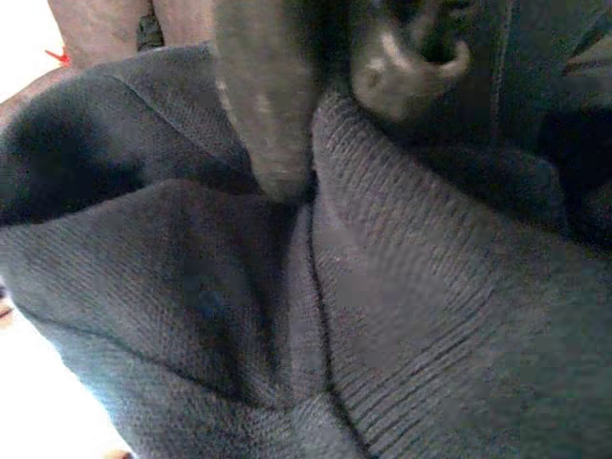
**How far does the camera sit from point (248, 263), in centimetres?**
7.2 centimetres

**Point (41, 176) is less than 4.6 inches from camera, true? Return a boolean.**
true

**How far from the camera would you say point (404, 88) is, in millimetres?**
53 millimetres

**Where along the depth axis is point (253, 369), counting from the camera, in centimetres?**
6.2 centimetres

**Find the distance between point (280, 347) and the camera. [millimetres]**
65 millimetres

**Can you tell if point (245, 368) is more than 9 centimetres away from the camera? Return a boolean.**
false

